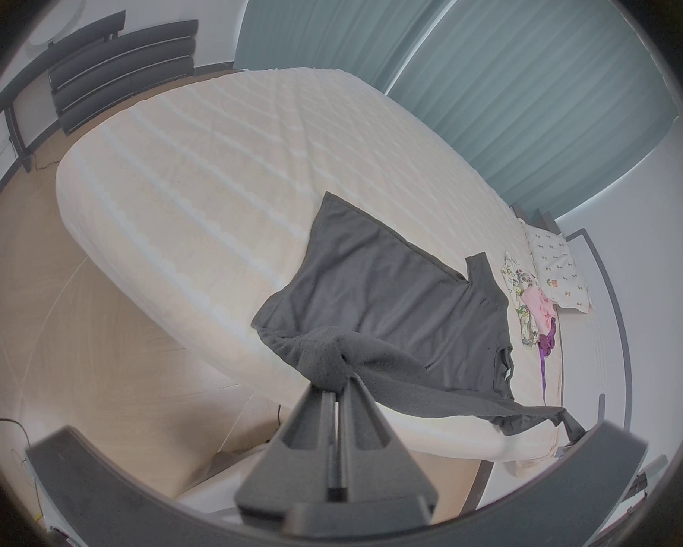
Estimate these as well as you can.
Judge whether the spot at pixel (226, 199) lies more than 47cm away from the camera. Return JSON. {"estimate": false}
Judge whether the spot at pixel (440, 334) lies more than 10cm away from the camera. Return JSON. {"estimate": true}
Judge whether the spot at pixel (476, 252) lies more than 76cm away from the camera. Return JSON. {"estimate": false}
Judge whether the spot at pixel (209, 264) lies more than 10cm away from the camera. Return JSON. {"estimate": true}
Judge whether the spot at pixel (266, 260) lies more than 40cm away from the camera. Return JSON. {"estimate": false}
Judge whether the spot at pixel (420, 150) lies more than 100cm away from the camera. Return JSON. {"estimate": false}
